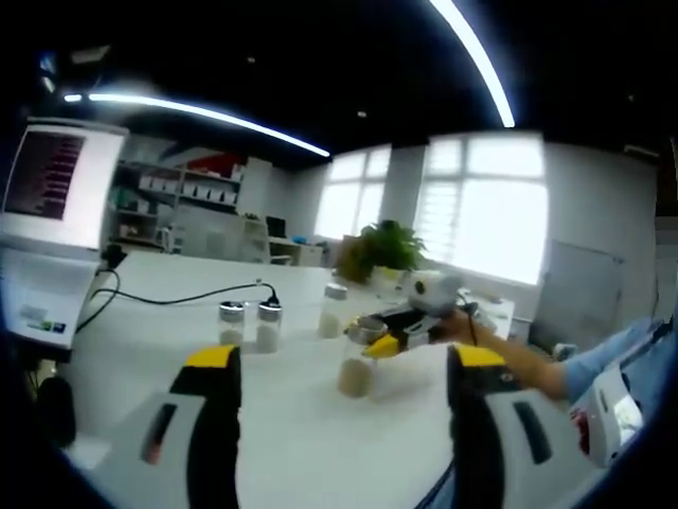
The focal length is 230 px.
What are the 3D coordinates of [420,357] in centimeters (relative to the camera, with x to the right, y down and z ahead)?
(17.8, 25.0, 45.9)

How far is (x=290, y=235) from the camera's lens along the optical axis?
204.74 inches

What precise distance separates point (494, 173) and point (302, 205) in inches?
157.63

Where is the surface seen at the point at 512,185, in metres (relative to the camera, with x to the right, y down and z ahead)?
(1.894, -0.754, 1.888)

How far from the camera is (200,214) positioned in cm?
126.8

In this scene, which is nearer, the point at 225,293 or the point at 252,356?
the point at 252,356

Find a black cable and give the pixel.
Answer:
(166, 302)

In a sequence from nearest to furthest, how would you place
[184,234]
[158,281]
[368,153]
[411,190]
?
[158,281] → [184,234] → [411,190] → [368,153]

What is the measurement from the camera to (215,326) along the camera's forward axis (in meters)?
0.404

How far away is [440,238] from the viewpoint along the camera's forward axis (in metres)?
2.548

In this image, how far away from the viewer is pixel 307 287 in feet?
3.082

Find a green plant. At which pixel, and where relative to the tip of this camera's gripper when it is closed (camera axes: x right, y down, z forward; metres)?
[382, 250], offset (0.197, -0.056, 0.989)

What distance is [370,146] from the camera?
3.585m

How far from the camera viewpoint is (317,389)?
299 mm

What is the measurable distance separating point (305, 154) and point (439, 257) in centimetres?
398.6

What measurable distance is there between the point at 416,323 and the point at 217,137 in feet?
18.126

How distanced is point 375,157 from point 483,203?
2.042 m

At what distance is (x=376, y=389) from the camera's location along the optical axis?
32.2cm

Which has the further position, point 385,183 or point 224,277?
point 385,183
